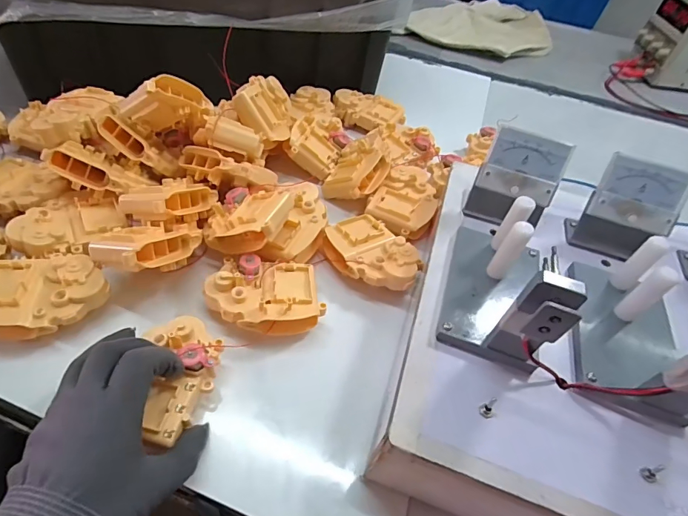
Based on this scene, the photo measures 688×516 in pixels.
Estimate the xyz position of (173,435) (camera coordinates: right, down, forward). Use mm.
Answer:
(-114, 118, 271)

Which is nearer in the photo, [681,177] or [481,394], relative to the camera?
[481,394]

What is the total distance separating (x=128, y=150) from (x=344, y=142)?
0.249 metres

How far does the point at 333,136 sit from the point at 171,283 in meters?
0.274

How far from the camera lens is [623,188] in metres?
0.381

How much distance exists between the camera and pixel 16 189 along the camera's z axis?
0.386 meters

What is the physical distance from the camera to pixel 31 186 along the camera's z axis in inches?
15.35

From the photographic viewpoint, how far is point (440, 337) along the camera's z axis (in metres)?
0.309

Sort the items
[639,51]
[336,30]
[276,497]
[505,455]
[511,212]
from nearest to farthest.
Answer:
[505,455], [276,497], [511,212], [336,30], [639,51]

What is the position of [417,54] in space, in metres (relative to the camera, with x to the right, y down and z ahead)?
(0.144, -0.405, 0.849)

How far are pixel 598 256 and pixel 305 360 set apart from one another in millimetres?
280

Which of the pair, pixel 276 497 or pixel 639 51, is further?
pixel 639 51

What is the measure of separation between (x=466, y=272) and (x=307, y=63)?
39.6 cm

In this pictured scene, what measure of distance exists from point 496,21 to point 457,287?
879 millimetres

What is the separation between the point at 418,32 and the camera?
873 mm

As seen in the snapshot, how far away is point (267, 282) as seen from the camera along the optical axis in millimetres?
368

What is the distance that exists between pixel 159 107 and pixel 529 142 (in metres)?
0.344

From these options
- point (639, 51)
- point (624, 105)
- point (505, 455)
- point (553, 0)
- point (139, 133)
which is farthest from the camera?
point (553, 0)

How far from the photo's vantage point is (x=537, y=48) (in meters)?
0.901

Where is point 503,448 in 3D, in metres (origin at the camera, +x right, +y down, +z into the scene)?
(0.096, 0.116, 0.263)

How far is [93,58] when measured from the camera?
0.485 m

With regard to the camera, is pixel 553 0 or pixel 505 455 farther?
pixel 553 0

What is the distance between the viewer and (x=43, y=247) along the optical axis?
345 mm
